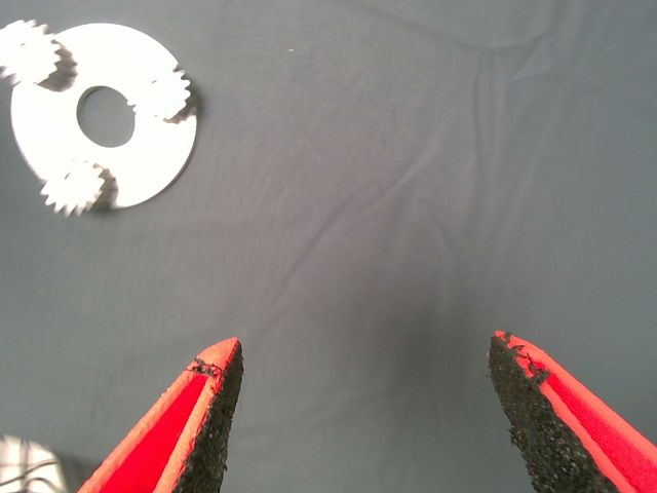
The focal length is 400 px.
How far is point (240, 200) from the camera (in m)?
0.335
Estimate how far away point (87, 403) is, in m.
0.348
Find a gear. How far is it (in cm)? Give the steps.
Location: (78, 189)
Opposite edges: (54, 204), (106, 170)
Apparent size = sqrt((106 - 54)^2 + (204 - 170)^2) = 62 px
Actual size: about 4.6 cm
Distance = focal length * actual size / apparent size = 400 * 4.6 / 62 = 29.7 cm
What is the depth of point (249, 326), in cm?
34.8
